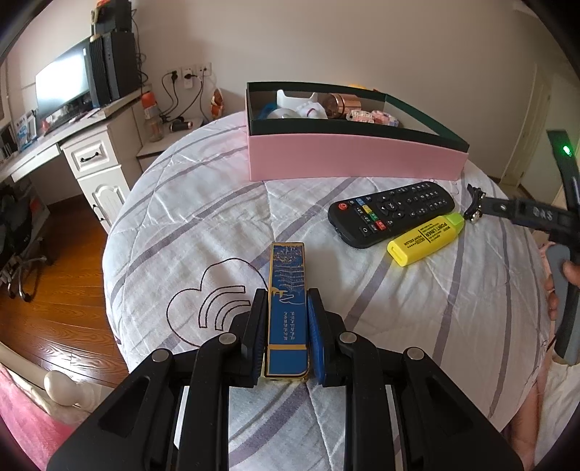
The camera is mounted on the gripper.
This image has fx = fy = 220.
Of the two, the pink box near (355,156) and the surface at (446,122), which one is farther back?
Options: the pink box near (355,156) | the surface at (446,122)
the surface at (446,122)

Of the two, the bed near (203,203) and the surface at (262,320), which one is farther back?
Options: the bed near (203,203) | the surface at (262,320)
the bed near (203,203)

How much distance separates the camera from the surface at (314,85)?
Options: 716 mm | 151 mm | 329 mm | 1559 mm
329 mm

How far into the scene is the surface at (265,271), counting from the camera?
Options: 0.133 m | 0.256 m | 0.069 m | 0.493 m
0.133 m

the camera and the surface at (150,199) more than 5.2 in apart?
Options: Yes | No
Yes

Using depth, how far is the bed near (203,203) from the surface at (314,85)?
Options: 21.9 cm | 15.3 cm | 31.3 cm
31.3 cm

